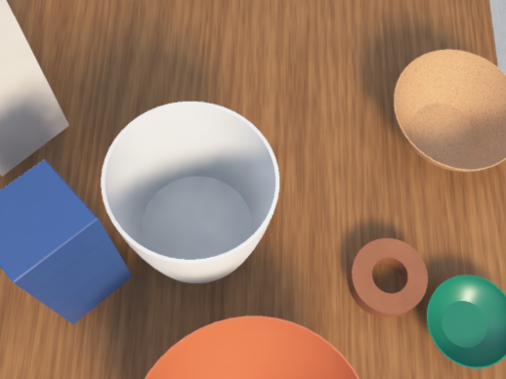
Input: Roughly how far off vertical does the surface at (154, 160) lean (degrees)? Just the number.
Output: 7
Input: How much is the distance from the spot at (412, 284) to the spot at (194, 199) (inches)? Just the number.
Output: 8.1
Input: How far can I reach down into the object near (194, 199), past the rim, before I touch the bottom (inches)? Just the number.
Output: 4.2
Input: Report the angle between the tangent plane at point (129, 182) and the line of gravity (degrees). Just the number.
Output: 7
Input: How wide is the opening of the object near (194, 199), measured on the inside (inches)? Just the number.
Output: 4.7
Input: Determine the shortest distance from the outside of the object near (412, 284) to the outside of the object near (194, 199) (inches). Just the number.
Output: 3.3
